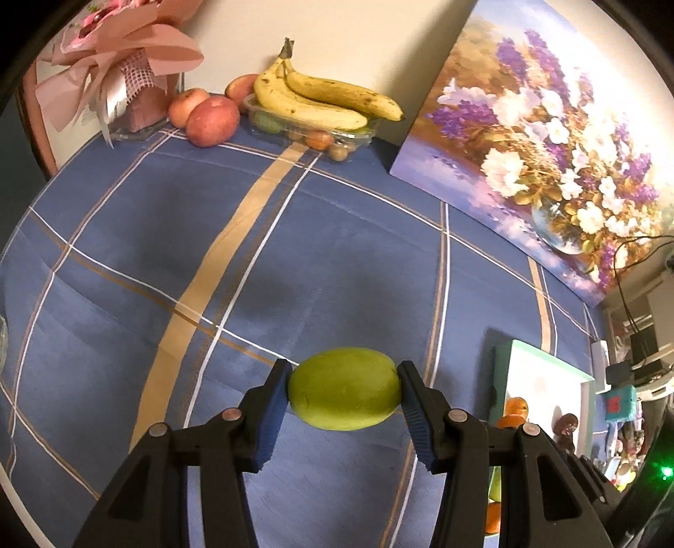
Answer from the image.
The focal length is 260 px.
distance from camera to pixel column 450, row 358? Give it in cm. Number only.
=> 24.5
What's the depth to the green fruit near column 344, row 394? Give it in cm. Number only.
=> 9.3
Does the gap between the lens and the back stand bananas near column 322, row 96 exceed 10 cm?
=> yes
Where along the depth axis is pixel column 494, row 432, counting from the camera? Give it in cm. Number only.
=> 6.6
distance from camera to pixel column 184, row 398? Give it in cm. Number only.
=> 16.6
